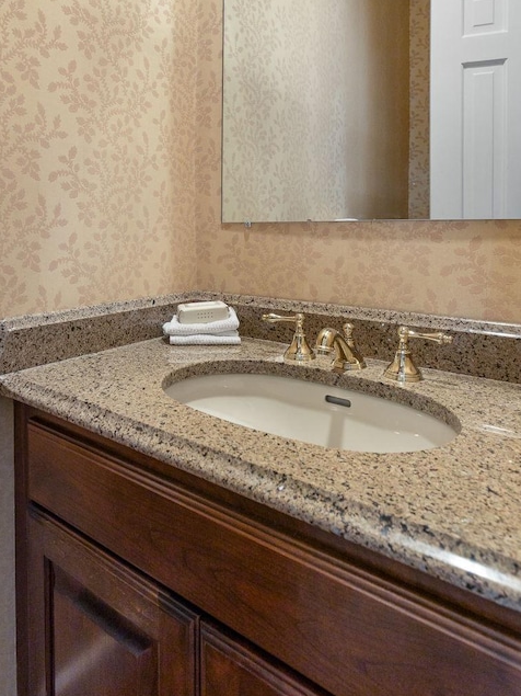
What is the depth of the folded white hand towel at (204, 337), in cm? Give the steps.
Endpoints: (168, 339), (240, 338)
Actual size ≈ 15.8 cm
Size in pixels = √((240 - 168)² + (339 - 338)²) = 72 px
Focal length ≈ 490 px
Depth = focal length × actual size / size in pixels = 490 × 15.8 / 72 = 107.5 cm
